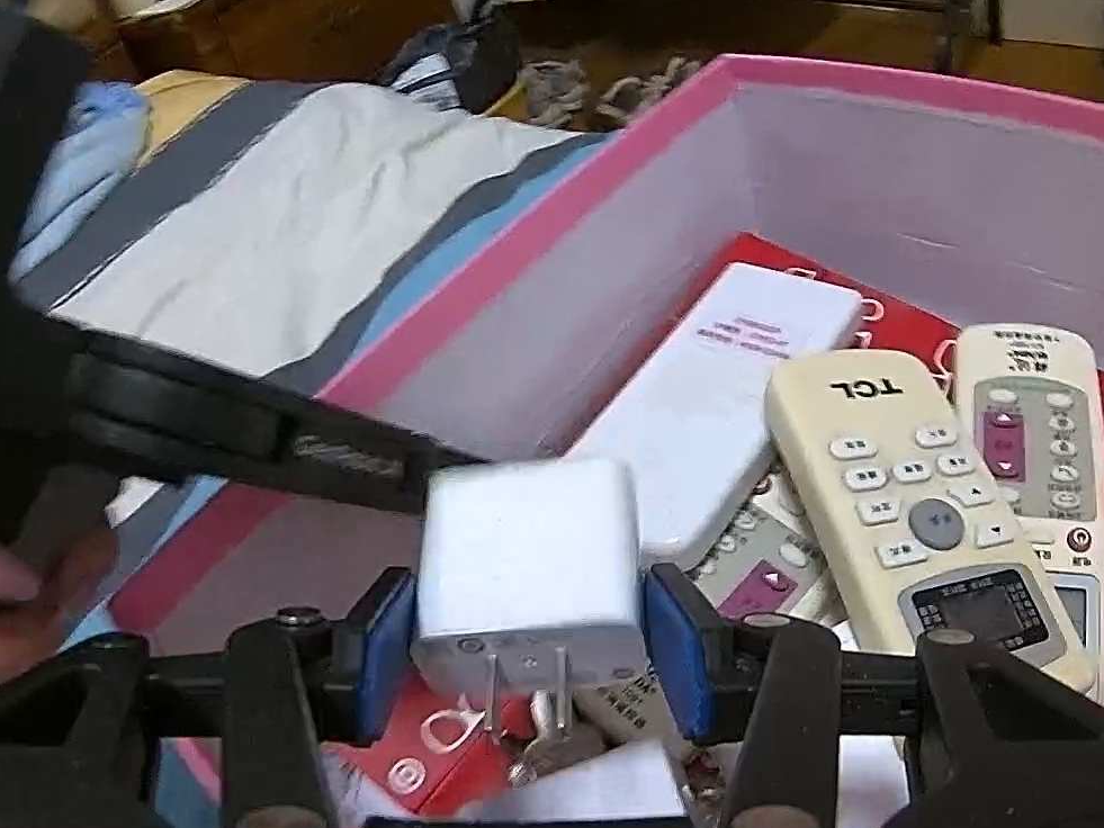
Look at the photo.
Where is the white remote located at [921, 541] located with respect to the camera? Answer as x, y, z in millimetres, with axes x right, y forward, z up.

(98, 191, -37)

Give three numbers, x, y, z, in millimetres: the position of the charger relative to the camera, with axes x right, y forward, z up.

(0, 129, -27)

